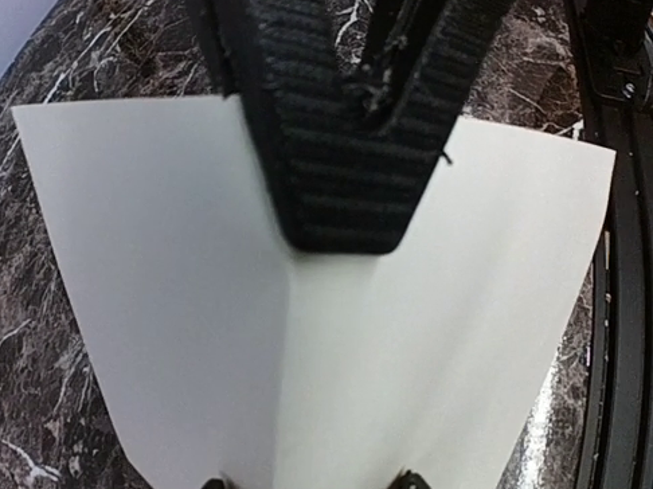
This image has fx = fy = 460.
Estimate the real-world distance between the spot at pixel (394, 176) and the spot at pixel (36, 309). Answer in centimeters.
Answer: That's roughly 38.1 cm.
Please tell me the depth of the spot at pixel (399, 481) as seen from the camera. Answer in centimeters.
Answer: Somewhere near 8.6 cm.
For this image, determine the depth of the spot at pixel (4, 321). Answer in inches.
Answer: About 13.1 in from the camera.
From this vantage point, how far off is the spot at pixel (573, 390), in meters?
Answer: It's roughly 0.251 m from the lens.
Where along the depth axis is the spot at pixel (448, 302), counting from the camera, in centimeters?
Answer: 7.6 cm from the camera.
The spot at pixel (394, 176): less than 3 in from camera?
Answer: Yes.
